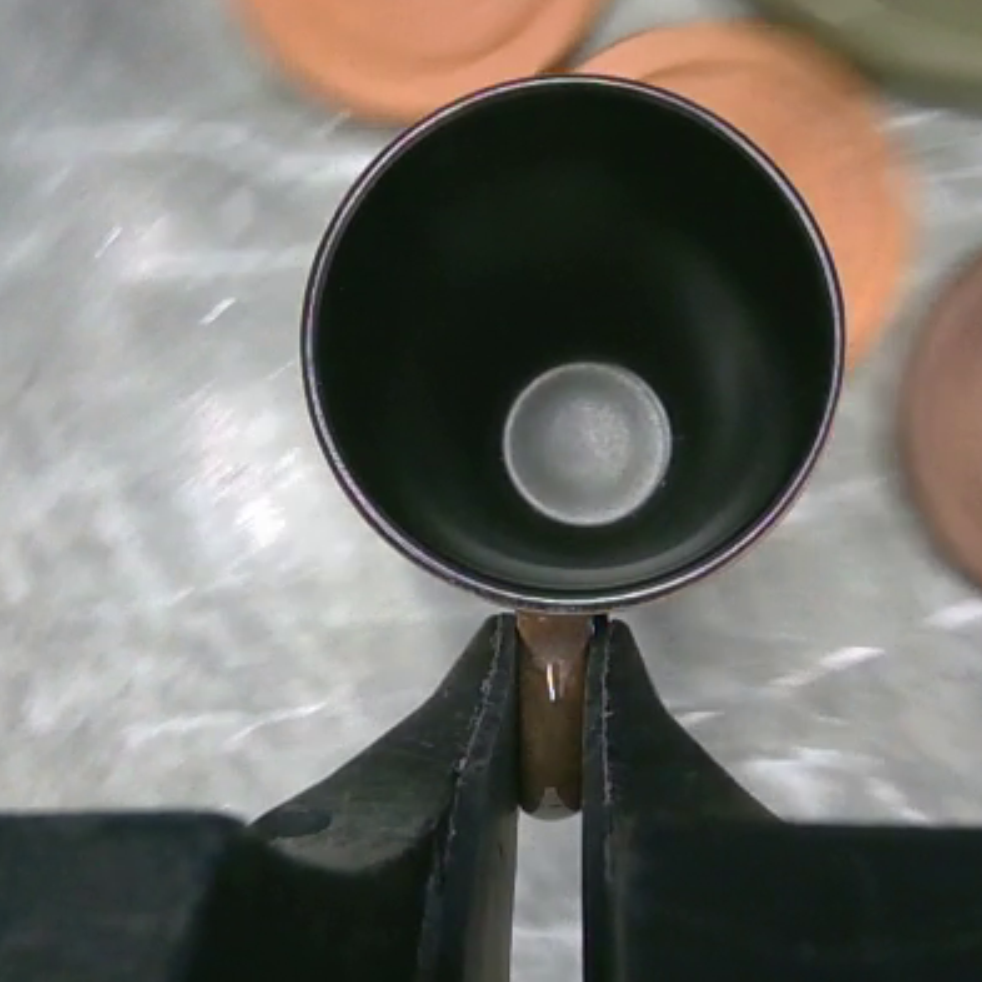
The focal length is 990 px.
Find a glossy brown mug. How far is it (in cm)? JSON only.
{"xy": [570, 313], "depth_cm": 16.6}
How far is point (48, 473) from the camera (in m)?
0.221
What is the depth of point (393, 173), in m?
0.123
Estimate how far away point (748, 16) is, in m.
0.223
